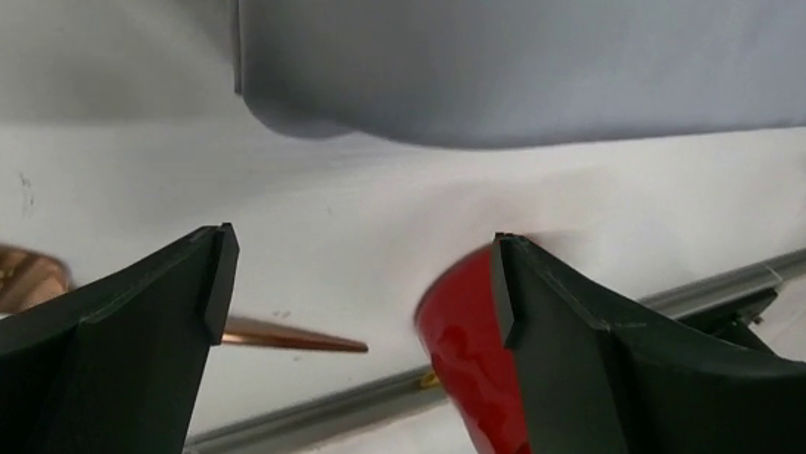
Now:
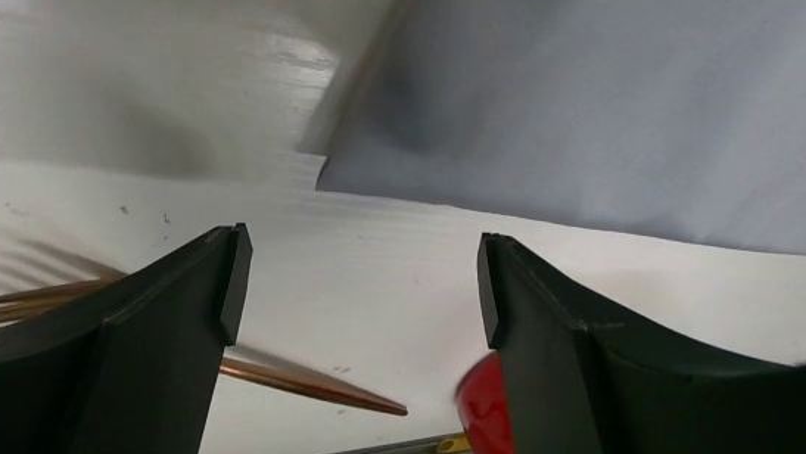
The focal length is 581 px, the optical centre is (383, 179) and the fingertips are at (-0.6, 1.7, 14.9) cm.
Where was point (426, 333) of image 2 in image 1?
[362, 265]
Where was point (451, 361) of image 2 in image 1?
[400, 290]
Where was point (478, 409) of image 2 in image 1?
[434, 334]
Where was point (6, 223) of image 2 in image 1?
out of view
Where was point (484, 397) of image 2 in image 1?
[438, 322]
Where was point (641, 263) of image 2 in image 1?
[587, 163]
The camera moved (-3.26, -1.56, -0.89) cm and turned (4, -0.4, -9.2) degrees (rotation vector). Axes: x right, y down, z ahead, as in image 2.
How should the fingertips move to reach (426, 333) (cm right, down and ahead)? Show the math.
Match in image 1: (362, 265)
Lens distortion: small
Corrected for the turn = (362, 265) rotated by (-4, 0.4, 9.2) degrees = (349, 303)
Disparity in x = 349 - 426 = -77 px
Pixels from centre = 349 - 383 = -34 px
Depth = (focal length * move right - pixels from centre * move ahead) / disparity = (581 * (-3.26) - (-34) * (-0.89)) / (-77) = (-1894.06 - 30.26) / (-77) = -1924.32 / (-77) = 25.0 cm
Right of the camera = (x - centre x) * depth / focal length = (426 - 383) * 25.0 / 581 = 1.9 cm
Down from the camera = (y - centre y) * depth / focal length = (333 - 179) * 25.0 / 581 = 6.6 cm
Offset = (right, down, depth) - fingertips = (1.9, 6.6, 25.0) - (-0.6, 1.7, 14.9) = (2.5, 4.9, 10.1) cm
Between the fingers? no
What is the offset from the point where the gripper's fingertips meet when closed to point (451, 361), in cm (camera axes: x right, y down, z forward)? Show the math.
Match in image 1: (400, 290)
Lens distortion: small
Corrected for the turn = (400, 290) rotated by (-4, 0.4, 9.2) degrees = (383, 334)
Disparity in x = 383 - 451 = -68 px
Pixels from centre = 383 - 383 = 0 px
Depth = (focal length * move right - pixels from centre * move ahead) / disparity = (581 * (-3.26) - 0 * (-0.89)) / (-68) = (-1894.06 - 0) / (-68) = -1894.06 / (-68) = 27.9 cm
Right of the camera = (x - centre x) * depth / focal length = (451 - 383) * 27.9 / 581 = 3.3 cm
Down from the camera = (y - centre y) * depth / focal length = (361 - 179) * 27.9 / 581 = 8.7 cm
Offset = (right, down, depth) - fingertips = (3.3, 8.7, 27.9) - (-0.6, 1.7, 14.9) = (3.9, 7.0, 13.0) cm
Between the fingers? no
